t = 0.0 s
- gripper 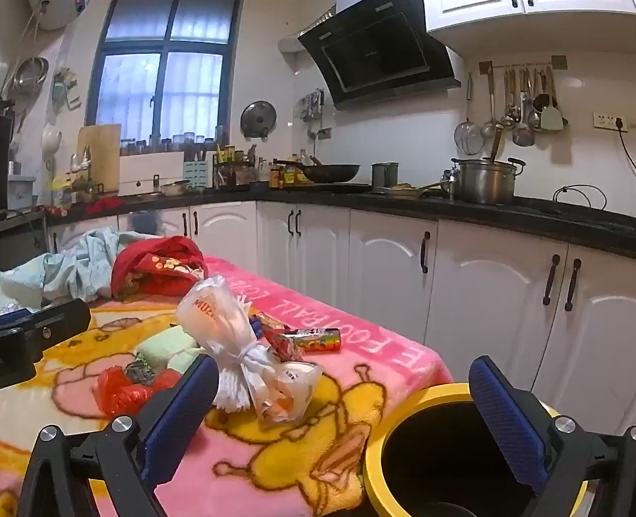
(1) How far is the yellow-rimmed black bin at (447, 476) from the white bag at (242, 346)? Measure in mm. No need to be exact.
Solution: 403 millimeters.
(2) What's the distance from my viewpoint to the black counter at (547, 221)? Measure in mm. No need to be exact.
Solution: 561 millimeters.
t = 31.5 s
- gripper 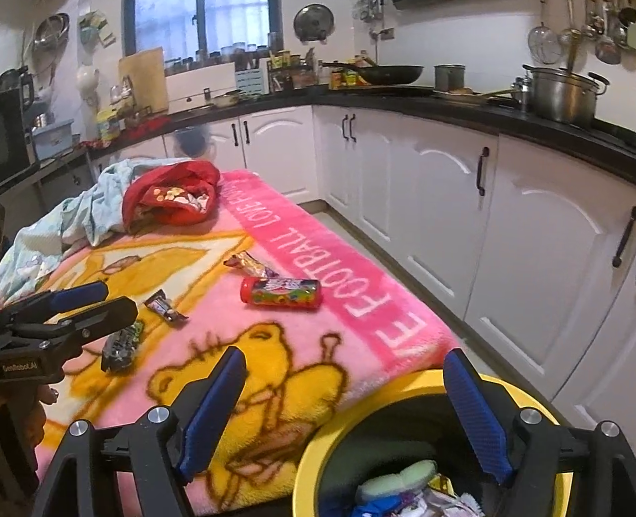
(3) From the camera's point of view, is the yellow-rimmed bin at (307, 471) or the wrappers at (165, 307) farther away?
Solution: The wrappers.
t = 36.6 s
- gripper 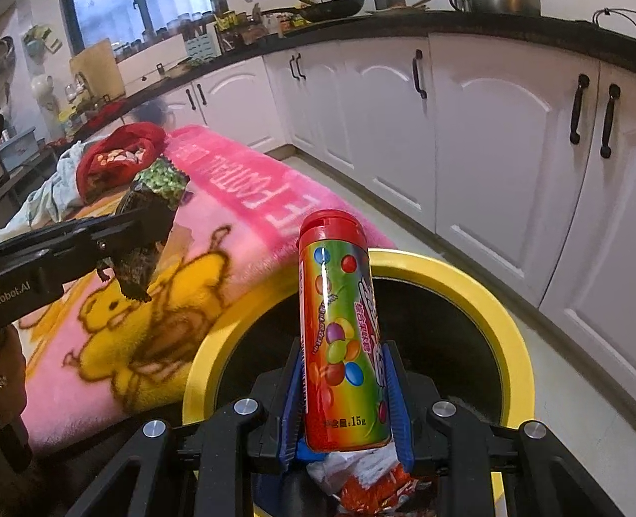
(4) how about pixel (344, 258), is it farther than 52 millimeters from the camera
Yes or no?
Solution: Yes.
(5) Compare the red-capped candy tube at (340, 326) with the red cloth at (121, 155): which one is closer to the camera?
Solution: The red-capped candy tube.
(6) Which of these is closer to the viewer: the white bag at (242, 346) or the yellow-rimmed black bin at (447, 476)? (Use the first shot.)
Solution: The white bag.
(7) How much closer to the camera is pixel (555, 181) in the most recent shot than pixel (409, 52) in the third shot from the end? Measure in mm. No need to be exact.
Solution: 792 millimeters.
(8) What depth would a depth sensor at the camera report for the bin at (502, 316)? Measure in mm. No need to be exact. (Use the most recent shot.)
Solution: 205 millimeters.
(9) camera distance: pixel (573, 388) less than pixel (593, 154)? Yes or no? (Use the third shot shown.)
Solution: No.
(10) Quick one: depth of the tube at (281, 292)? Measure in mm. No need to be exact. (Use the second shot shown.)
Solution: 337 millimeters.
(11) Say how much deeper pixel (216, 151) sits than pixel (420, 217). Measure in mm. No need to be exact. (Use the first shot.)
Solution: 1224 millimeters.
